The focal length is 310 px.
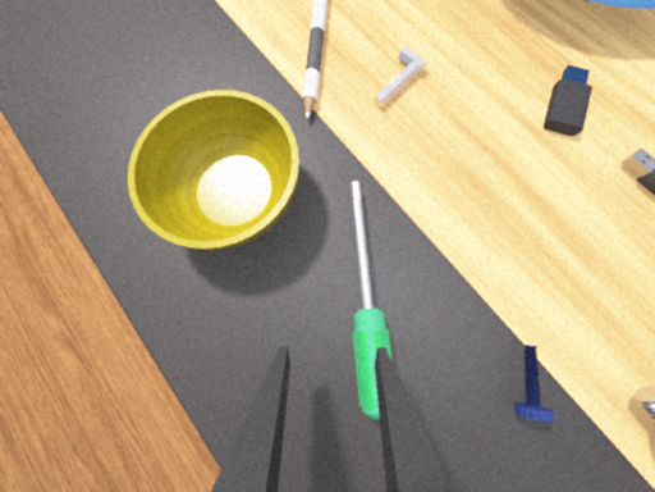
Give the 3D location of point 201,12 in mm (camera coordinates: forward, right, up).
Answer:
(208, -85, 158)

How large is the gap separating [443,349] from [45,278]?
1.329 m

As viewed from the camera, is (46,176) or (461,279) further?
(46,176)

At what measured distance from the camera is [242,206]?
0.169 m

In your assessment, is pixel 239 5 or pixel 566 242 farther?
pixel 239 5

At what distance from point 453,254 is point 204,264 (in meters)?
0.133

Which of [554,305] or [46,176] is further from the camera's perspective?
[46,176]

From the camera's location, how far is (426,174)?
173mm

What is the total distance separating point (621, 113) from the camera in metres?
0.176

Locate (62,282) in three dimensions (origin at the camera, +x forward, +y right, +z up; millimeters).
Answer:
(1022, -880, -121)

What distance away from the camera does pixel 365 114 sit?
0.184 m

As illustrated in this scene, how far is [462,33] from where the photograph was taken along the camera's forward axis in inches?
7.63

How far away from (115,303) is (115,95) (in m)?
1.012

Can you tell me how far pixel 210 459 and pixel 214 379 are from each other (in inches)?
37.28

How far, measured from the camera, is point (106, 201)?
17.8 centimetres

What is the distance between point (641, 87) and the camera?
0.588 ft

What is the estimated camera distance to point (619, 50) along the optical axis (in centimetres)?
18.6
